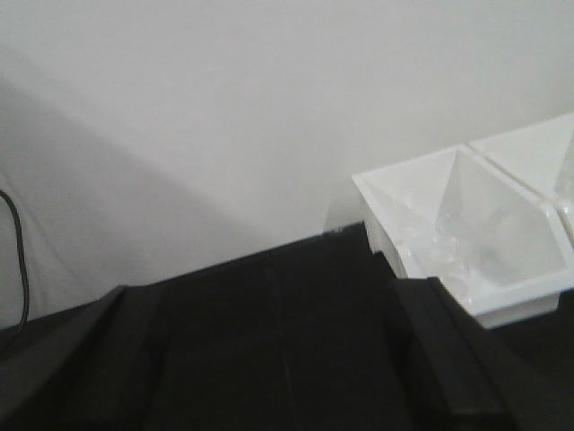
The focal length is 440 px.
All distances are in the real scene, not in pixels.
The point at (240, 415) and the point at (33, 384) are 45 cm apart.
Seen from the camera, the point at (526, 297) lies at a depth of 42 cm.
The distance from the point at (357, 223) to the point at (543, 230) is 30 cm.
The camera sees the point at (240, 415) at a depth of 47 cm.
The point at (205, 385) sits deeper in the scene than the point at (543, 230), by 8 cm.
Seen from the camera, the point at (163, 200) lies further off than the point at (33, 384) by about 59 cm.
